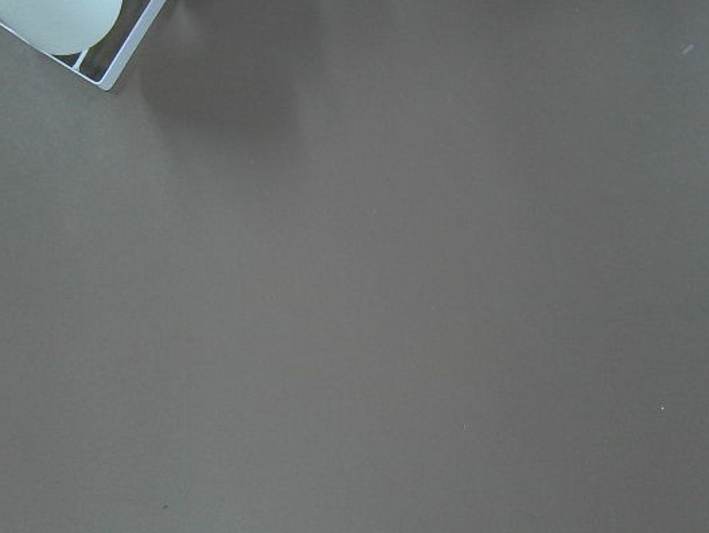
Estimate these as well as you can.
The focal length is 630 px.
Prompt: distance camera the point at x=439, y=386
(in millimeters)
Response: Roughly 440 millimeters.

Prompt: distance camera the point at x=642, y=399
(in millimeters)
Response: Roughly 422 millimeters.

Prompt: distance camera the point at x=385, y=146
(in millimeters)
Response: Roughly 457 millimeters.

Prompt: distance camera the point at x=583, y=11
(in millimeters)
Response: Roughly 446 millimeters.

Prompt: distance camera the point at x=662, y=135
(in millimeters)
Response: Roughly 433 millimeters.

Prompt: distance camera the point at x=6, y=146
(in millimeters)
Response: Roughly 496 millimeters.

